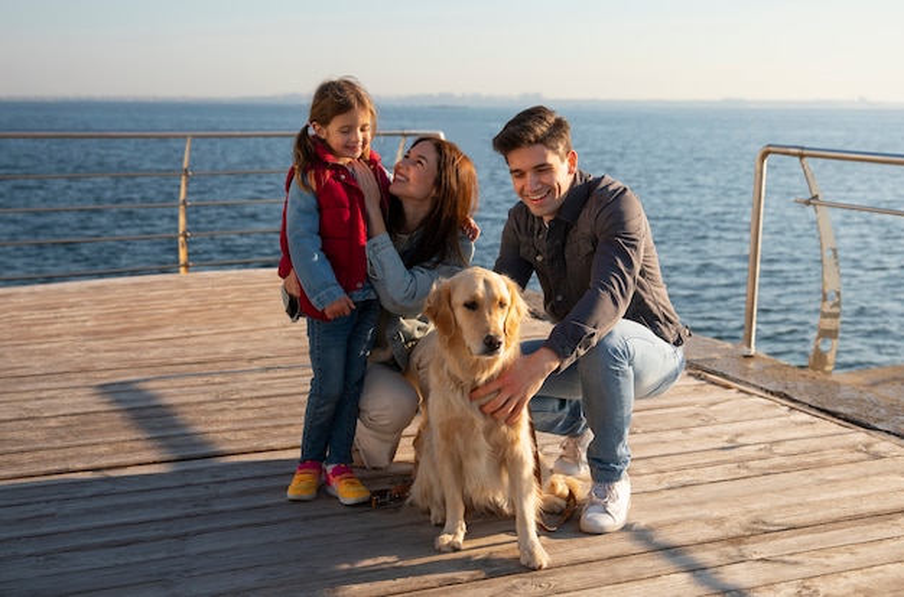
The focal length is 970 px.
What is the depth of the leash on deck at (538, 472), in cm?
291.0
